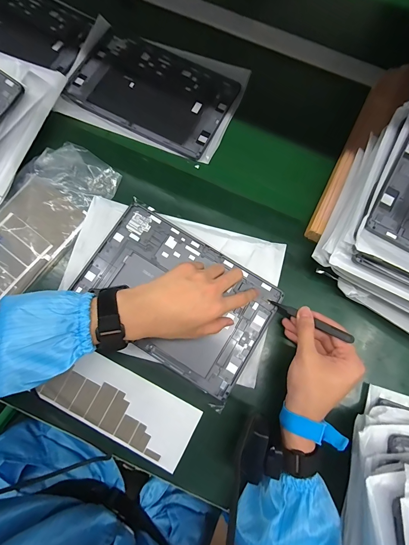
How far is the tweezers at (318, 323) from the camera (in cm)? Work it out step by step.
Opposite edges: (270, 303), (354, 337)
True span parallel to the image plane ≈ 11.4 cm
Span in the image = √((354 − 270)² + (337 − 303)²) = 91 px
Focal length ≈ 280 px
Distance from the camera = focal length × true span ÷ span in the image = 280 × 11.4 ÷ 91 = 35.1 cm
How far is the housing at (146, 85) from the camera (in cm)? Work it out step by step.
Opposite edges: (87, 54), (229, 122)
True span parallel to the image plane ≈ 26.3 cm
Span in the image = √((229 − 87)² + (122 − 54)²) = 157 px
Distance from the camera = focal length × true span ÷ span in the image = 280 × 26.3 ÷ 157 = 46.9 cm
